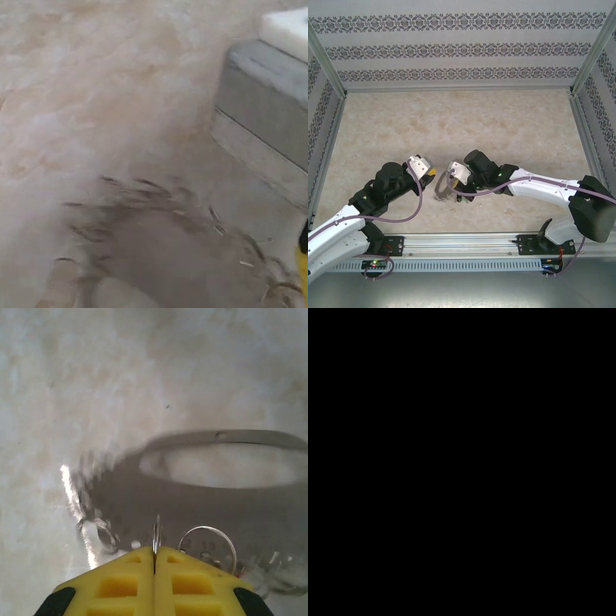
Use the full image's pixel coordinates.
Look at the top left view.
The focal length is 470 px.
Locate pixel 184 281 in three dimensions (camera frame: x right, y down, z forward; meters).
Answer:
(0.018, 0.079, 0.293)

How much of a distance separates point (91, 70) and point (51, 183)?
0.132m

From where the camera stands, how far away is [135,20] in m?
0.484

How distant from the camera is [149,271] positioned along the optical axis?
298 millimetres

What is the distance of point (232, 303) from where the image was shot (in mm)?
283

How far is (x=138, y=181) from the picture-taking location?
1.134 feet

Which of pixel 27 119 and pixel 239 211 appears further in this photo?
pixel 27 119

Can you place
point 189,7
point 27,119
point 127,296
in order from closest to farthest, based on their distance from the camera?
point 127,296, point 27,119, point 189,7

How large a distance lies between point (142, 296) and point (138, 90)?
19.1 centimetres

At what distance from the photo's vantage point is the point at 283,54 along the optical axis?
10.1cm

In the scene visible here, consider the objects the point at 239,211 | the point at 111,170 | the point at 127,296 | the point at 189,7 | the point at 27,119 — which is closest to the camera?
the point at 127,296

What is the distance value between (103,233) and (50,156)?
0.279ft

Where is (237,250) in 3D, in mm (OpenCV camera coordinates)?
(52, 61, 307)

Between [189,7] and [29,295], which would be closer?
[29,295]

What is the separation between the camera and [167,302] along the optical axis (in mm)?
284

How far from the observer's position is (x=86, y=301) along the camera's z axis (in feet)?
0.935

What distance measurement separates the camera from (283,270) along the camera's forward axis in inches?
11.66

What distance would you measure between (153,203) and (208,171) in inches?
1.90

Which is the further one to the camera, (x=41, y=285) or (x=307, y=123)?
(x=41, y=285)

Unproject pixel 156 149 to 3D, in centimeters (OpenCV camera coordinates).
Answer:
(0.1, -0.3, 36.6)

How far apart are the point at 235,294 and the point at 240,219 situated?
2.13 inches

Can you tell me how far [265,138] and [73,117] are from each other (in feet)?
1.006

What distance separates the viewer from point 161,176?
349mm
